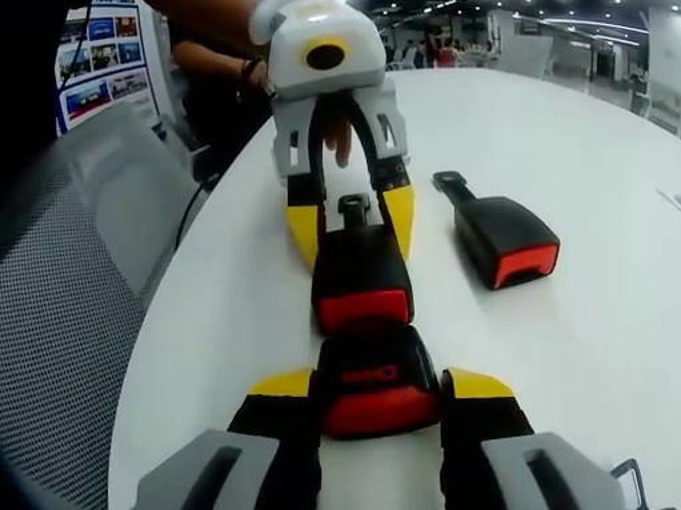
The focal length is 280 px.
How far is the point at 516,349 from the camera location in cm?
12.9

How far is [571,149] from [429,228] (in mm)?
282

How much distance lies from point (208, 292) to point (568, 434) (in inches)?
10.43

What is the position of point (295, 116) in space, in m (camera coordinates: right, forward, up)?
(-0.034, 0.181, 0.098)

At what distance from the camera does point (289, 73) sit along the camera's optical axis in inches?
5.57

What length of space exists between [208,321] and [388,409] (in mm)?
150

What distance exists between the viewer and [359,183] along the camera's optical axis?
29.8 centimetres

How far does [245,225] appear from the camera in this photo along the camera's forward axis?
28.9 centimetres

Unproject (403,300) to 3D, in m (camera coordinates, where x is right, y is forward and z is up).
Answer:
(0.031, 0.138, -0.023)

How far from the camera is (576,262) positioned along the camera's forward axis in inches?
6.31

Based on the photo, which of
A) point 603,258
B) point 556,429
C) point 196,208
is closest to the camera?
point 556,429

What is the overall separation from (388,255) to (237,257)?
0.149 metres

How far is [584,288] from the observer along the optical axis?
0.143 meters

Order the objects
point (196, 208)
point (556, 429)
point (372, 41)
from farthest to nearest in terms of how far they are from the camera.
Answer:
point (196, 208) → point (372, 41) → point (556, 429)

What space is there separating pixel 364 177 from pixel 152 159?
0.300m

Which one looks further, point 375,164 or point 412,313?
point 375,164

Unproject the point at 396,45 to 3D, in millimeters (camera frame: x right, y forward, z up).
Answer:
(801, 3532, 3359)

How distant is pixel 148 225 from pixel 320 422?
35.2 cm

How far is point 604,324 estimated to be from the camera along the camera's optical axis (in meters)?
0.117

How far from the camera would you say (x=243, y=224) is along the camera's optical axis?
29.4 centimetres

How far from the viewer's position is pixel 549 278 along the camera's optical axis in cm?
15.8

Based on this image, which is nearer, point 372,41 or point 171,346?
point 372,41
